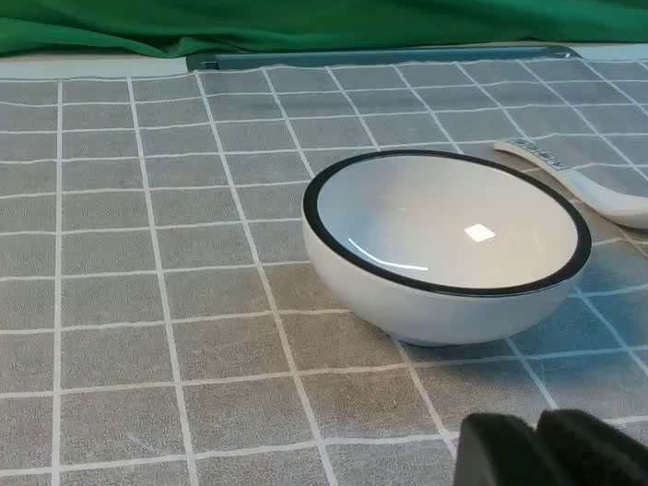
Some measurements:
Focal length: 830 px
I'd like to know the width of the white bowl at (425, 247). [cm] 11.0 centimeters.
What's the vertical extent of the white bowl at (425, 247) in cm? 5.3 centimeters.
